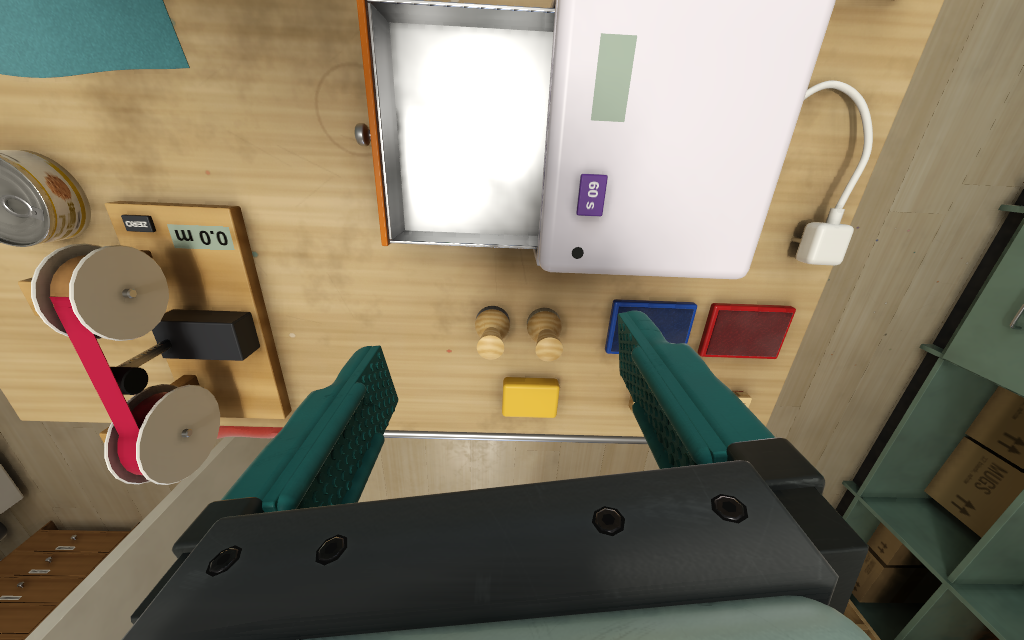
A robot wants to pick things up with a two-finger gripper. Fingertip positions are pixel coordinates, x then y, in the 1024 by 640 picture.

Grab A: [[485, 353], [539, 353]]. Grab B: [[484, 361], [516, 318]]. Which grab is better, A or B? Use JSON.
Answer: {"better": "B", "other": "blocked"}

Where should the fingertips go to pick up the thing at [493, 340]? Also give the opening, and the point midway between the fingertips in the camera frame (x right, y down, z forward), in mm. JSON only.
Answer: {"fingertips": [[470, 332], [513, 335]], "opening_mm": 46, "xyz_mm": [-21, 15, 396]}

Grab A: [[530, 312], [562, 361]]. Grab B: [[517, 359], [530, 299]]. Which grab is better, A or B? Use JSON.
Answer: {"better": "A", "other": "slips"}

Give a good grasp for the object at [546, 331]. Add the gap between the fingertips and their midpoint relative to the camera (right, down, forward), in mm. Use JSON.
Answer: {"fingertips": [[525, 339], [567, 330]], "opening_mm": 47, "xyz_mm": [37, 16, 397]}

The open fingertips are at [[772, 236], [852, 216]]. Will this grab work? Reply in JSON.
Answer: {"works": true}

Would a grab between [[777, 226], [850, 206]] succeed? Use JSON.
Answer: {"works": true}

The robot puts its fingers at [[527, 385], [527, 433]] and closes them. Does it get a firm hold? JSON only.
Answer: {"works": false, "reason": "finger_hits_object"}

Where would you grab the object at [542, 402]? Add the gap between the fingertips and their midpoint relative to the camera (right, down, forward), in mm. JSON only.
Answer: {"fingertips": [[496, 384], [561, 400]], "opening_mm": 87, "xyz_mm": [22, 93, 471]}

